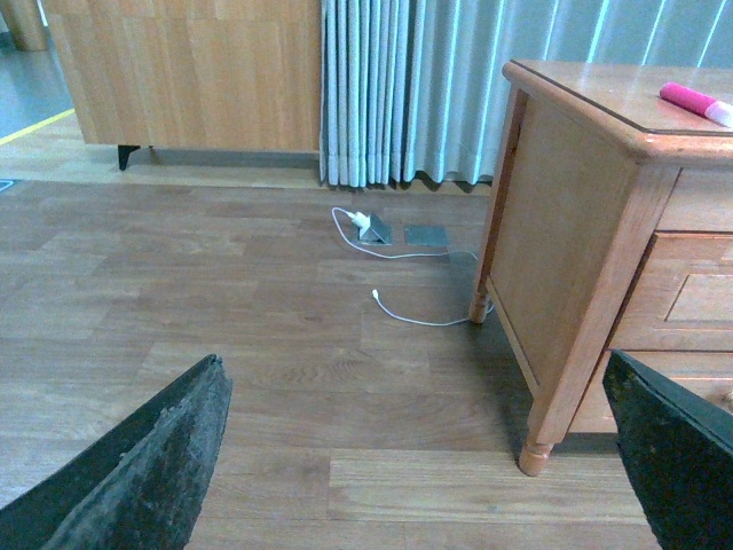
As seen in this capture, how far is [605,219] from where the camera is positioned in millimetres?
448

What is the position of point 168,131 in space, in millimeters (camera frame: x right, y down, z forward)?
(-683, -521, 1574)

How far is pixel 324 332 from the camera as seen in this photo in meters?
0.95

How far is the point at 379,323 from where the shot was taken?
0.98 meters

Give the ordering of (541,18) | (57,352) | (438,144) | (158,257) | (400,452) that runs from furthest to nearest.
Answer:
(438,144)
(541,18)
(158,257)
(57,352)
(400,452)

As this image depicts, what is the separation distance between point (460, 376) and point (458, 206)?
78.3cm

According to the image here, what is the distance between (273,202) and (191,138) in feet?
1.35

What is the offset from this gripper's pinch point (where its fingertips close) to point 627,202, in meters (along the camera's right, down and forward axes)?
(0.228, -0.091, 0.313)

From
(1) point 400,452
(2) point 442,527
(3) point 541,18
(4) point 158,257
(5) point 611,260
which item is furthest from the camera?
(3) point 541,18

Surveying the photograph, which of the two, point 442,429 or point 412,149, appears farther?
point 412,149

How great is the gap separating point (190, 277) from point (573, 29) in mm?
1292

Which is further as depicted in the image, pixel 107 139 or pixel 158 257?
pixel 107 139

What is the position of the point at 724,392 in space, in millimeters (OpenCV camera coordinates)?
(448, 139, 566)

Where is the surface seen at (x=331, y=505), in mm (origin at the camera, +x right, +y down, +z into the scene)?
(-48, 312, 634)

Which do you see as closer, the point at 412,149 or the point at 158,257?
the point at 158,257

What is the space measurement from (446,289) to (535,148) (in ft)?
1.63

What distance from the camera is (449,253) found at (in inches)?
48.94

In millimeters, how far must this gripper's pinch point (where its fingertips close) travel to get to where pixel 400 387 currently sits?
752

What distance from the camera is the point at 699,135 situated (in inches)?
14.84

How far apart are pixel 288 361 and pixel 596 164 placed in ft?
2.06

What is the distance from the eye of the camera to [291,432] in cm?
73.8

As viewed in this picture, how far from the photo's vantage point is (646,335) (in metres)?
0.51

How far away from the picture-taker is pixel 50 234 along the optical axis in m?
1.24

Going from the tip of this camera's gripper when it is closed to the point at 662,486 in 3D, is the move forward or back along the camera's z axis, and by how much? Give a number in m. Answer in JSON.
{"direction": "back", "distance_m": 0.020}

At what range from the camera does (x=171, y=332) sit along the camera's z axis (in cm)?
93.7

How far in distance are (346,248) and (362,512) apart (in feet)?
2.45

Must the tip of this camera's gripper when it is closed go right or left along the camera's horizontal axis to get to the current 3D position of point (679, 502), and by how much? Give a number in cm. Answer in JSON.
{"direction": "right", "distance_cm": 4.4}
